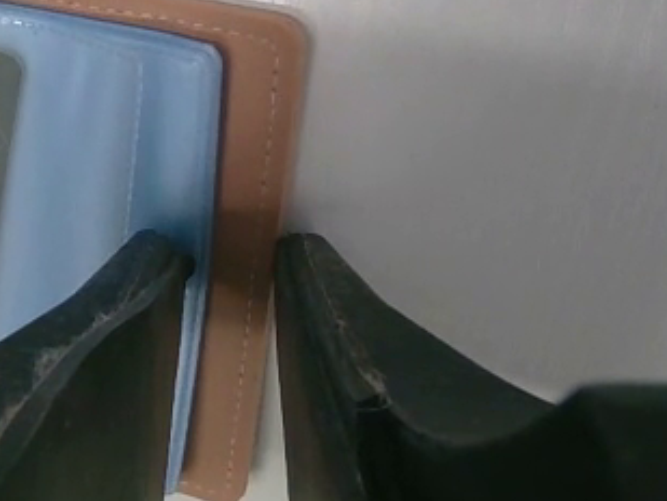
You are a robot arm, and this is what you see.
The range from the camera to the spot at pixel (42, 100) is 13.6 centimeters.
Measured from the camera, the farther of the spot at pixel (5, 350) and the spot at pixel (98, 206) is the spot at pixel (98, 206).
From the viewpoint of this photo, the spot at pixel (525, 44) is 12.4 centimeters away.
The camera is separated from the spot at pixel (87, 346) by 8.9 centimeters.
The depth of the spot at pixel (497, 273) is 14.6 centimeters.
